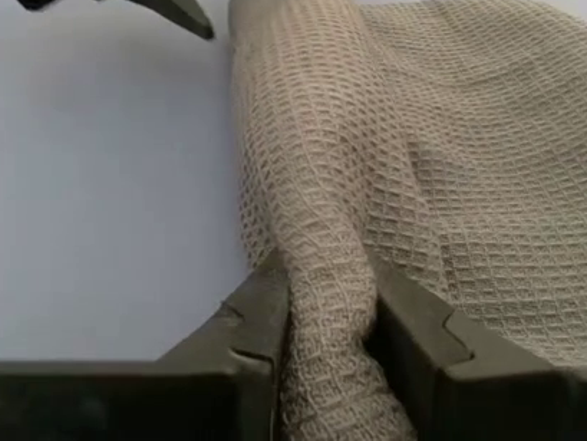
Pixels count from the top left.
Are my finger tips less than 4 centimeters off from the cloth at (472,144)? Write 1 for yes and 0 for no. 0
